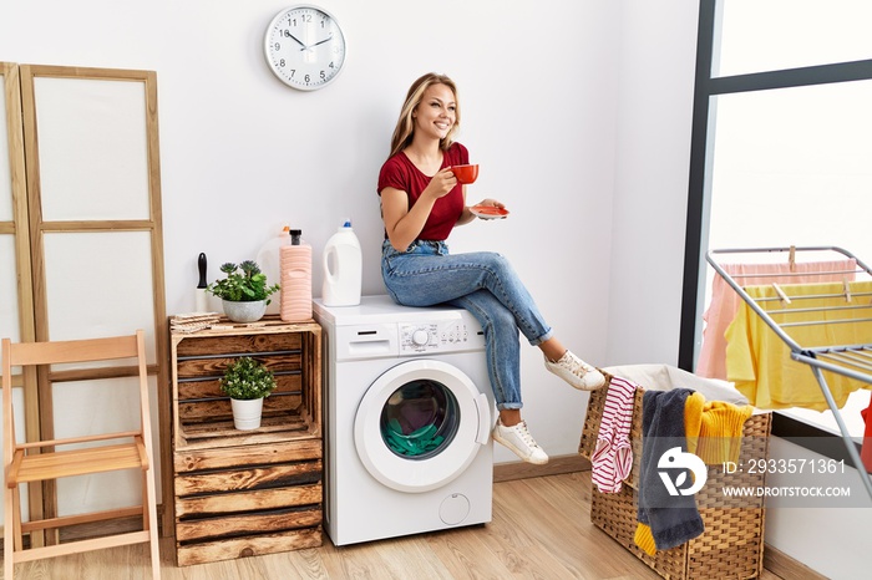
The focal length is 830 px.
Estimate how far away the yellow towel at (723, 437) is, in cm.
259.2
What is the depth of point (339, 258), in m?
3.012
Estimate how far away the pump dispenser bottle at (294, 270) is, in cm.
293.2
